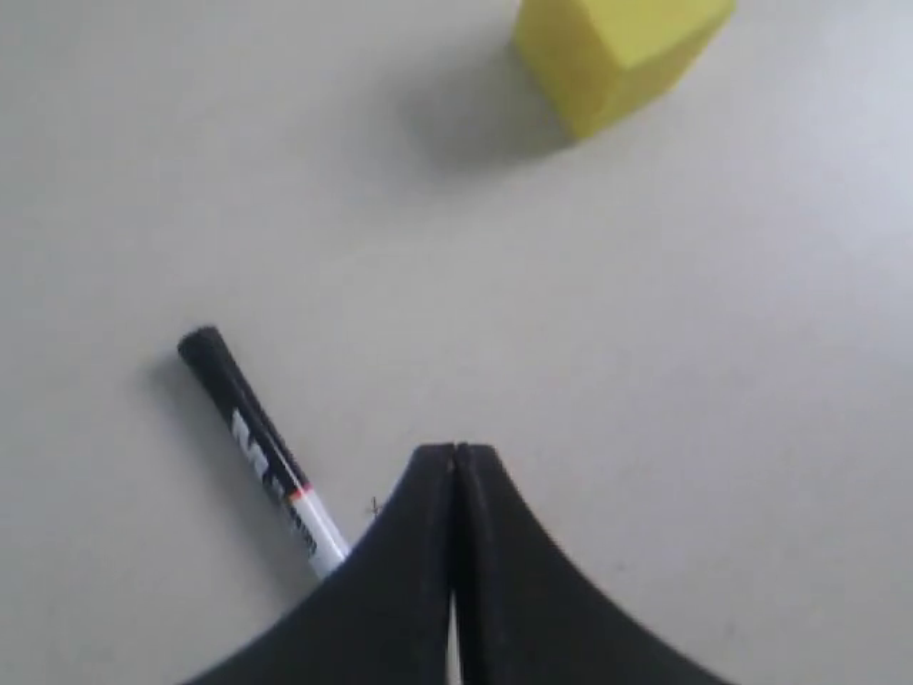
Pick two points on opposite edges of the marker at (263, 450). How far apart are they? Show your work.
Physical span ≈ 1.5 cm
Edge pixels: (248, 460), (282, 439)
Span in the image = √((282 - 248)² + (460 - 439)²) = 40 px
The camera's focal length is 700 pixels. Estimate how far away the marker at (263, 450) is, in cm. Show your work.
Distance from the camera = focal length × physical span / span in the image = 700 × 1.5 / 40 = 26.2 cm
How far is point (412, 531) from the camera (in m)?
0.087
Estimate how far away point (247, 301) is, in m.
0.294
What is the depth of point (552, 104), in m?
0.332
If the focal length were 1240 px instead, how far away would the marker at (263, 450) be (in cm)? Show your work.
Distance from the camera = focal length × physical span / span in the image = 1240 × 1.5 / 40 = 46.5 cm
